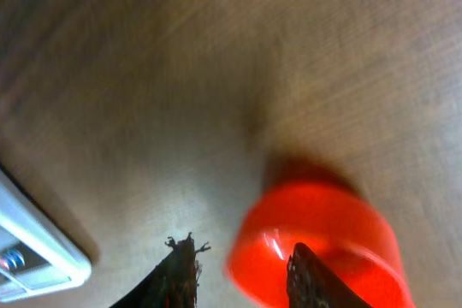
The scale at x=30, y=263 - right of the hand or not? No.
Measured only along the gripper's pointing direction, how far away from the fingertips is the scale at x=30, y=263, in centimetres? 6.2
